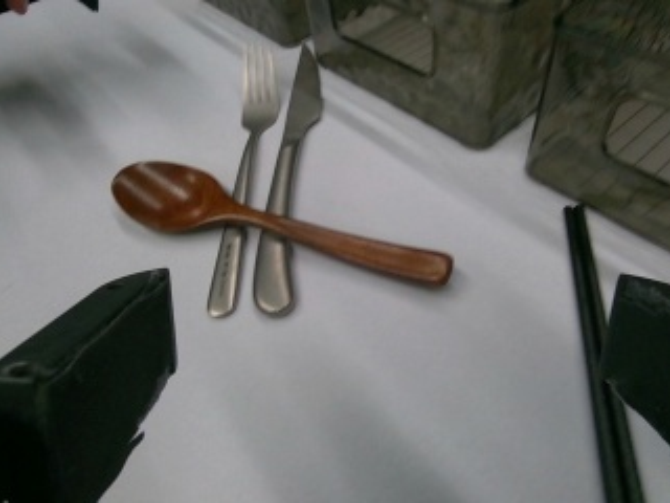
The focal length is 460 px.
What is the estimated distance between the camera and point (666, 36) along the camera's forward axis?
26.7 centimetres

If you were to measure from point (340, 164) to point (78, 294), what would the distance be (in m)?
0.148

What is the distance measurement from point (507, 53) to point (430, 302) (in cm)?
11.9

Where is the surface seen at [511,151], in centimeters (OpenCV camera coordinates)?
(9.4, -5.3, 23.9)

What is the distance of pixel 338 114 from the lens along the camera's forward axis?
28.2 centimetres

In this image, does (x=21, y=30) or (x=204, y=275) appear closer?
(x=204, y=275)

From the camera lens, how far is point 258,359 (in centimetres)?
18.5

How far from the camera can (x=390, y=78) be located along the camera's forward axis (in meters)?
0.264

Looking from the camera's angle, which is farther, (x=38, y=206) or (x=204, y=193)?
(x=38, y=206)

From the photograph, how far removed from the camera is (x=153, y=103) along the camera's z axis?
323 millimetres

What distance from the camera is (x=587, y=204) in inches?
8.20

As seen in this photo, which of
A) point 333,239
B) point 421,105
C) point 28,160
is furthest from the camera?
point 28,160

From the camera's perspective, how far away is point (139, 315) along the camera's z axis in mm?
73

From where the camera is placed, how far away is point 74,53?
393mm

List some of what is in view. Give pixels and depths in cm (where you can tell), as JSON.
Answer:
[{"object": "spoon", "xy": [212, 206], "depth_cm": 22.7}, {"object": "chopsticks", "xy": [593, 346]}]

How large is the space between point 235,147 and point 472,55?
0.144 m

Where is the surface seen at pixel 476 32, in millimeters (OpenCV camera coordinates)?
(62, -96, 198)

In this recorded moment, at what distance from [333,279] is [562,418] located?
0.338 ft
